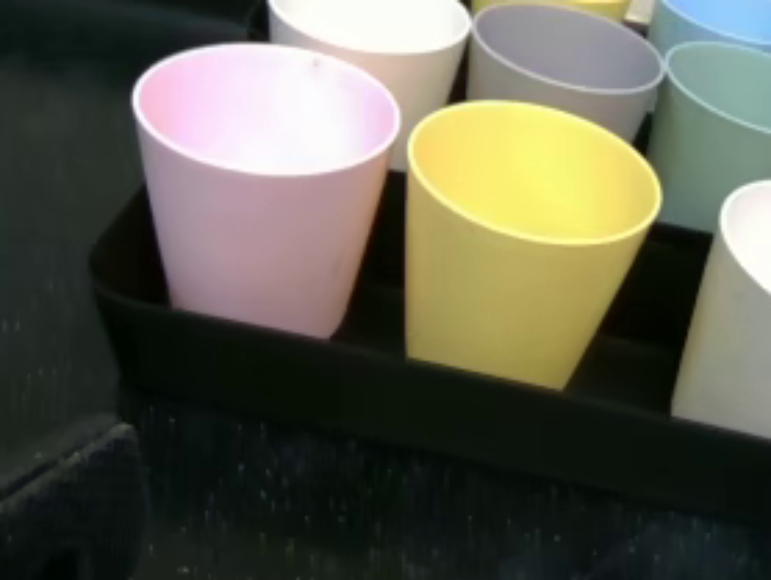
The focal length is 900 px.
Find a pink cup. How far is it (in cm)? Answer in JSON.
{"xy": [267, 123], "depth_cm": 29.5}
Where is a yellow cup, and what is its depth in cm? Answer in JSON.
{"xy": [531, 187], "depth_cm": 30.3}
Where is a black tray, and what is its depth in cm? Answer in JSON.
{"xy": [600, 437], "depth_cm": 27.1}
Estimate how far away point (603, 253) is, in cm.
25.1
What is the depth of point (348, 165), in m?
0.25
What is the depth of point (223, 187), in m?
0.24
